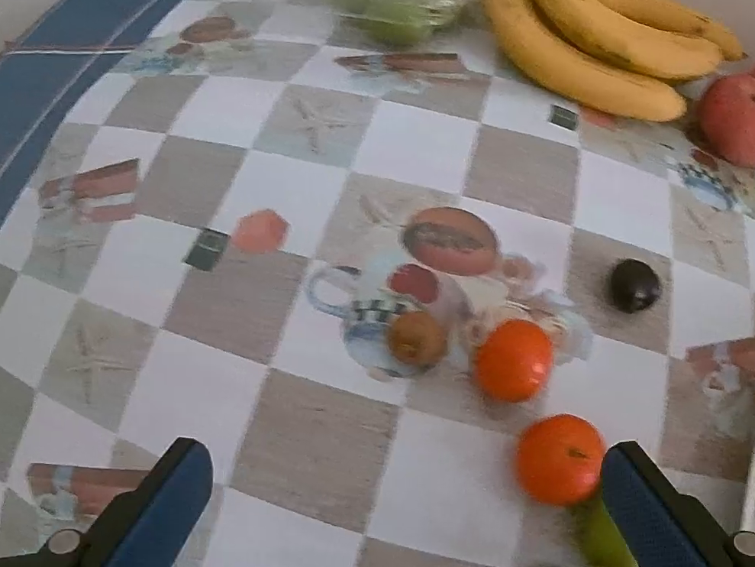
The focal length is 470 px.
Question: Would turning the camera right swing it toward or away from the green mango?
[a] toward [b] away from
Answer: [a] toward

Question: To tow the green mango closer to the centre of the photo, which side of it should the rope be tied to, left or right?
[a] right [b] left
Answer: [b] left

